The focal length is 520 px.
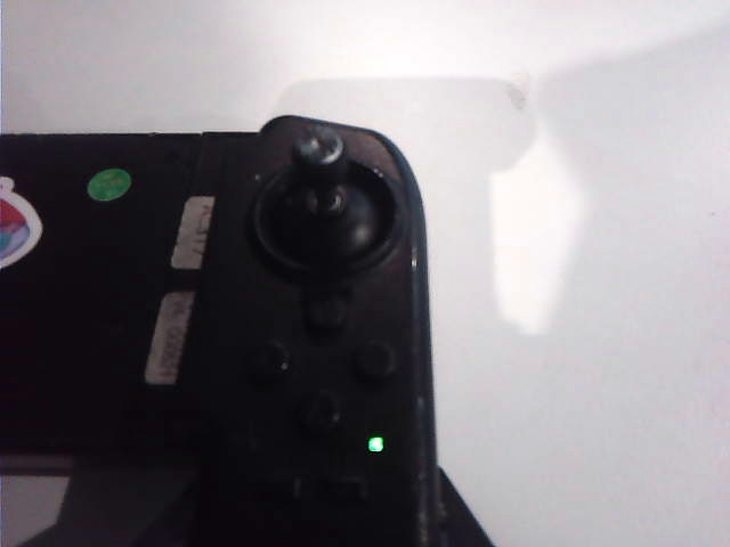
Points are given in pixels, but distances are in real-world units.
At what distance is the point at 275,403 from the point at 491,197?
3.70 inches

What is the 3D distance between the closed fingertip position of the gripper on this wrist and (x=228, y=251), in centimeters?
4.5

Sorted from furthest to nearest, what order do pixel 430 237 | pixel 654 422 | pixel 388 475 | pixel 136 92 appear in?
pixel 136 92 → pixel 430 237 → pixel 654 422 → pixel 388 475

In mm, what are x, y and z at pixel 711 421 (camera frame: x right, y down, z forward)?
(79, 35, 121)

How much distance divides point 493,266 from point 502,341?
2.1cm

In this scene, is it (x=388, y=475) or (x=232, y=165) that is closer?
(x=388, y=475)

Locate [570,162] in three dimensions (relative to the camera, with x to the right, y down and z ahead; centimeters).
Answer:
(6.0, -3.3, 15.6)

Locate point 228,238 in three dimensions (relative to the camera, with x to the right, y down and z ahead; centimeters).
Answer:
(-2.8, -0.6, 10.2)

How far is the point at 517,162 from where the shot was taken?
0.156m

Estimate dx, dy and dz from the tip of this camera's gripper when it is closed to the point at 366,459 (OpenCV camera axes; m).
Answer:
(0.008, -0.009, -0.017)

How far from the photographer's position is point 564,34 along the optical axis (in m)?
0.181

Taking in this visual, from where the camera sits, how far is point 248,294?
95 millimetres

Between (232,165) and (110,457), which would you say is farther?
(232,165)

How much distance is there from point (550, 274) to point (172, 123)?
124mm

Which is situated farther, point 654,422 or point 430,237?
point 430,237

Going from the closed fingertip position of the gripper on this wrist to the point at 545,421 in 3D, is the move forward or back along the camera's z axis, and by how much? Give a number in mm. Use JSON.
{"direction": "forward", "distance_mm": 26}

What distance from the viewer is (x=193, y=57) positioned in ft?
0.592

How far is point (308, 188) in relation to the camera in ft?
0.317

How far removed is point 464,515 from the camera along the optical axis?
8.3 cm

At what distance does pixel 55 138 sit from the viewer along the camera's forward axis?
0.130 m

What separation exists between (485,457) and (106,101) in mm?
159

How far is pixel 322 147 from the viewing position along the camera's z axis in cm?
8.7

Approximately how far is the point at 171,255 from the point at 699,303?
0.425 feet

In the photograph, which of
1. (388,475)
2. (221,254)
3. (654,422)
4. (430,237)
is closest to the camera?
(388,475)

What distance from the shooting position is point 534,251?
142mm

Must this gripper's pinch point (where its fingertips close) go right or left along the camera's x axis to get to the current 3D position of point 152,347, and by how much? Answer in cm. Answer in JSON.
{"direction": "left", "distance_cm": 3.3}

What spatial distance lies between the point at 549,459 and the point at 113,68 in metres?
0.181
